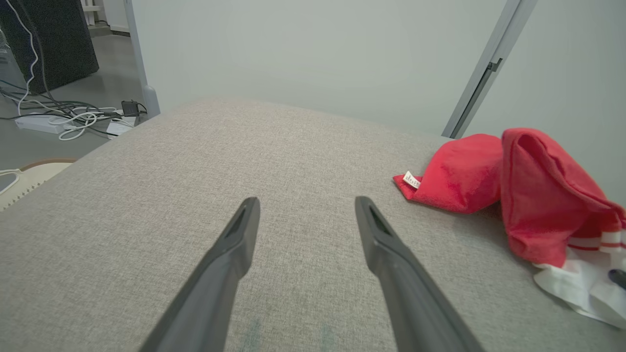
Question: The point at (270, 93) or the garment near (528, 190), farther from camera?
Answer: The point at (270, 93)

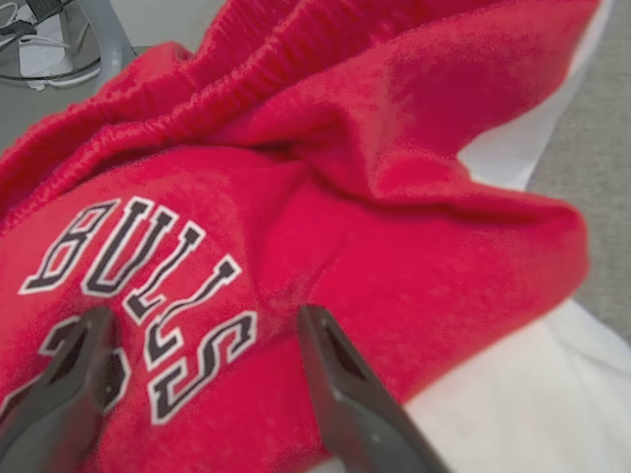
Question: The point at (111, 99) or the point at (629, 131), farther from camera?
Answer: The point at (629, 131)

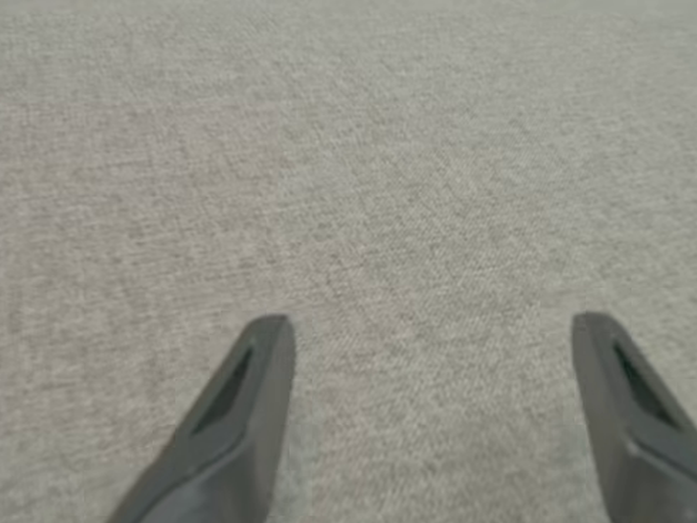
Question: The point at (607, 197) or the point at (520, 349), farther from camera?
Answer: The point at (607, 197)

